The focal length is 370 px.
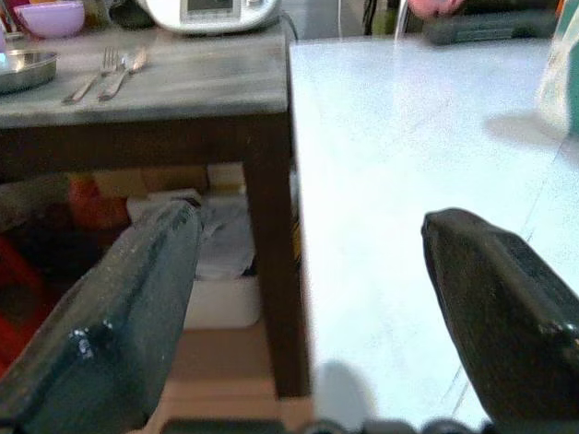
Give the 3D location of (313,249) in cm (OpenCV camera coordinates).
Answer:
(1.3, 1.7, 19.9)

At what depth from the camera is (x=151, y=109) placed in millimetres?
428

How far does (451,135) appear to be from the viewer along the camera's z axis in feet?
1.00

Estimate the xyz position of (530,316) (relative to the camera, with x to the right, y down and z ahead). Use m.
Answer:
(0.040, 0.016, 0.061)

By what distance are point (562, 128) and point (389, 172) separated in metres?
0.15

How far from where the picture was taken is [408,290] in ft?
0.56

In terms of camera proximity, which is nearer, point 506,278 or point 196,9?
point 506,278

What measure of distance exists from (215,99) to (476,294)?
40.1 centimetres

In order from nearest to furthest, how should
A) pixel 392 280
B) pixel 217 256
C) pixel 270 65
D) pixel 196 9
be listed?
pixel 392 280 → pixel 270 65 → pixel 196 9 → pixel 217 256

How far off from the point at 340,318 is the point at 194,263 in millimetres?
83

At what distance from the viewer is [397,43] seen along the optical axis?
0.63 m

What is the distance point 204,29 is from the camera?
0.73m

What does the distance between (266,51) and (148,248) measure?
62.1 centimetres

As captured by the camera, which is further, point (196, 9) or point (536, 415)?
point (196, 9)

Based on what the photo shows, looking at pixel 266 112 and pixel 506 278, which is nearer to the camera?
pixel 506 278

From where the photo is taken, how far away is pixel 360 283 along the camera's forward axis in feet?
0.58

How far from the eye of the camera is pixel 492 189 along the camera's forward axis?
0.771 feet

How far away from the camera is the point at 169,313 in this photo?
0.08 metres

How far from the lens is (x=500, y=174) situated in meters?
0.25

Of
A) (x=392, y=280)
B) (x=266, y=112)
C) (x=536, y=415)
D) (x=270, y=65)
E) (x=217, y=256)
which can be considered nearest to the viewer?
(x=536, y=415)

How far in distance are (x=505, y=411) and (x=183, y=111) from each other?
1.404ft

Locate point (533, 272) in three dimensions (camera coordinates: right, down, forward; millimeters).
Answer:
(44, 10, 67)

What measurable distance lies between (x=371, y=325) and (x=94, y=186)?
1.09 m
